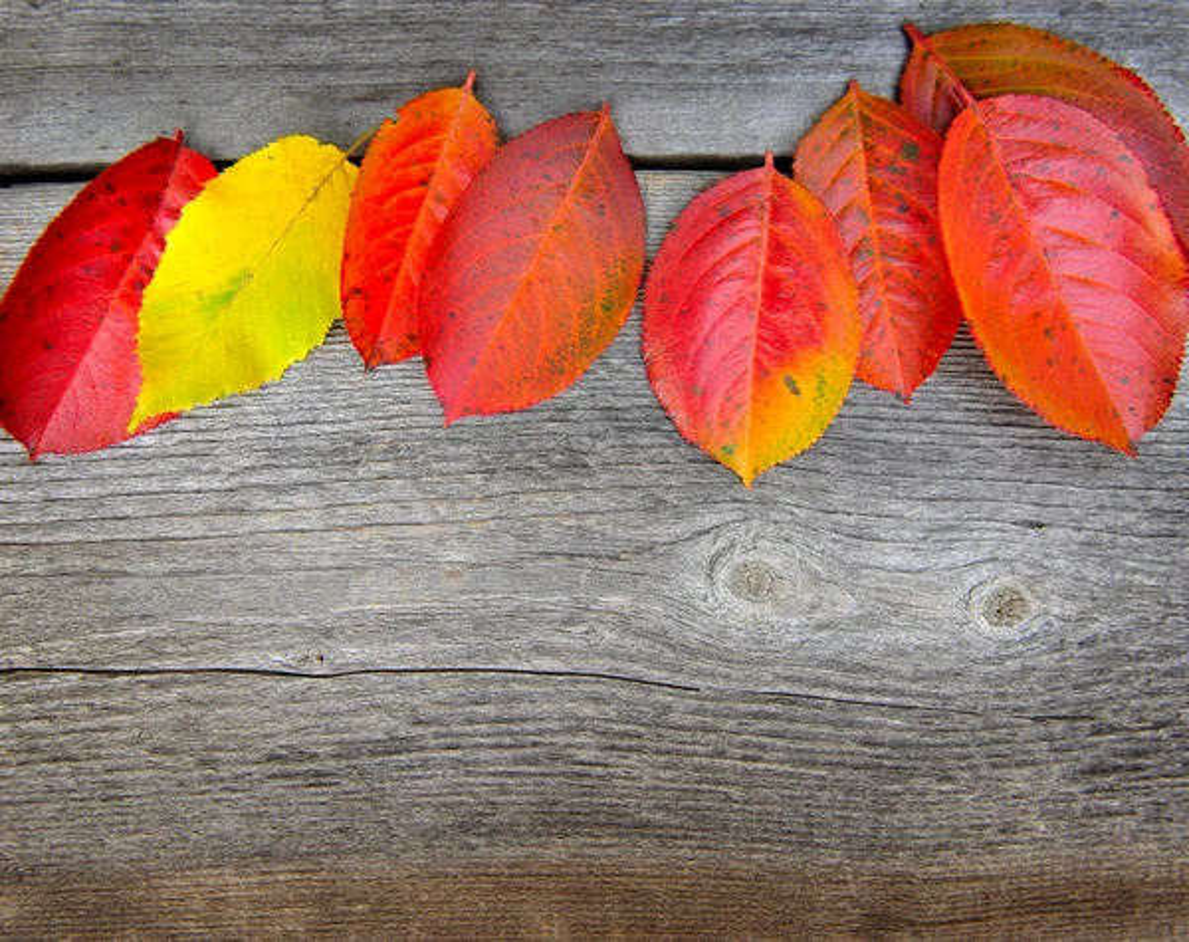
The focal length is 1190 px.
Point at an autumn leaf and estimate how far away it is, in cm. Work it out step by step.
Pixel: (752, 322)
Opposite edges: (748, 484), (767, 155)
Apparent size = √((767 − 748)² + (484 − 155)²) = 330 px
Real size ≈ 7.0 cm
Distance = focal length × real size ÷ apparent size = 1190 × 7.0 ÷ 330 = 25.2 cm
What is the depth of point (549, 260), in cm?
24.9
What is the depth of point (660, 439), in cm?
28.1
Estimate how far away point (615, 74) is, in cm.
28.0
